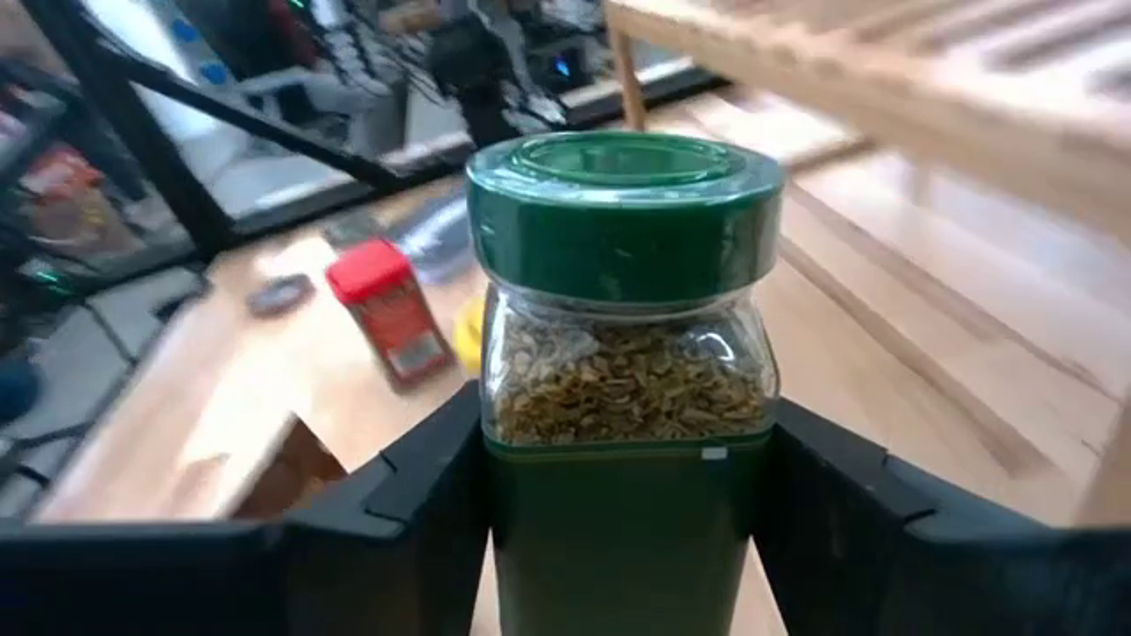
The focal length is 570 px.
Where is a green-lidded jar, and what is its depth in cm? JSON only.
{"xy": [626, 218], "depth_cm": 6.3}
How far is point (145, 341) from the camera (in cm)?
54.6
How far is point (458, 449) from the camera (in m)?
0.076
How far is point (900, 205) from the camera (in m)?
0.395
